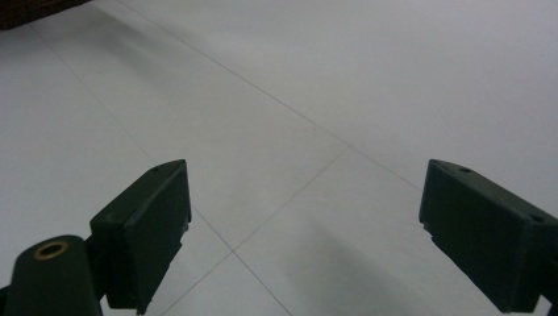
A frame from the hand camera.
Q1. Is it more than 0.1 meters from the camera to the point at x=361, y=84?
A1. yep

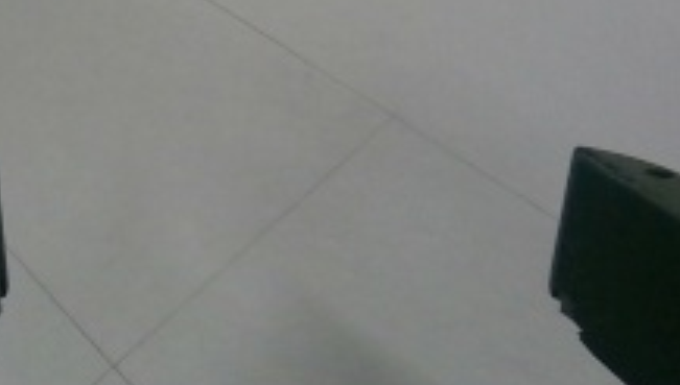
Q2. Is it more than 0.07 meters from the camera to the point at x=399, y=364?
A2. yep

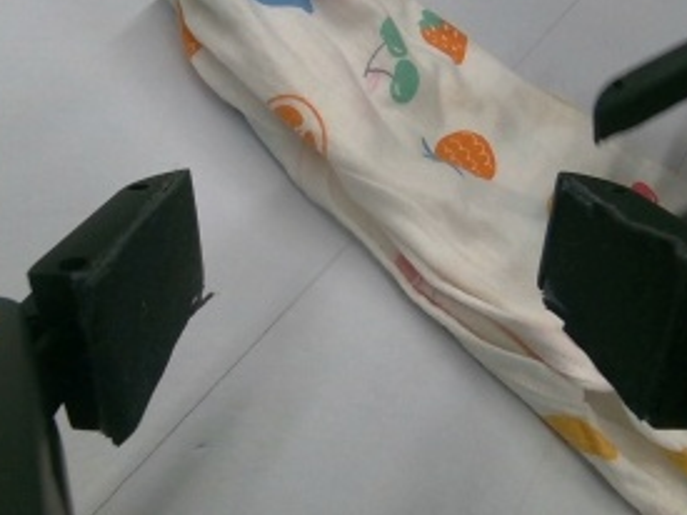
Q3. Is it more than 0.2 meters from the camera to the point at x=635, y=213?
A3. nope

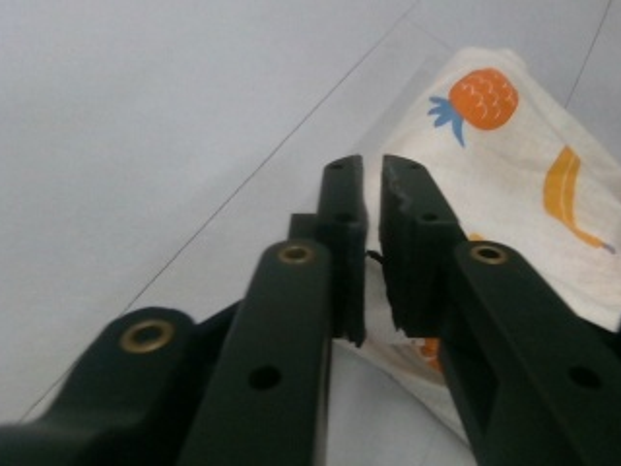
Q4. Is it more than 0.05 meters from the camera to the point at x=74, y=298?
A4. yep

